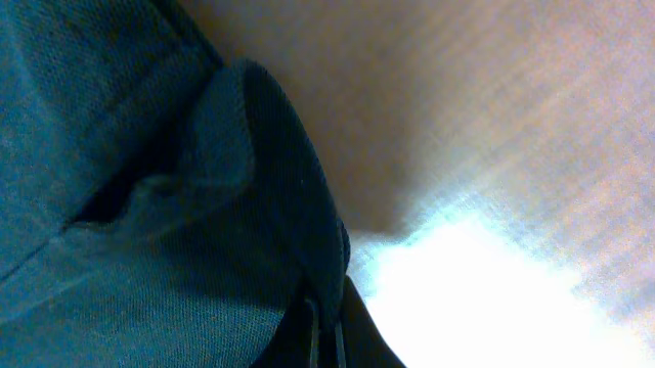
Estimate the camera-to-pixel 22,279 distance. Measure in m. 0.106 metres.
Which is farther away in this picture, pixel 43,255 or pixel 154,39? Pixel 43,255.
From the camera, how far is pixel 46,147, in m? 0.094 metres.
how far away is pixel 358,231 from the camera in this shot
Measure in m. 0.092 metres.
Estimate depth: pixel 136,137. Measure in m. 0.092 metres.
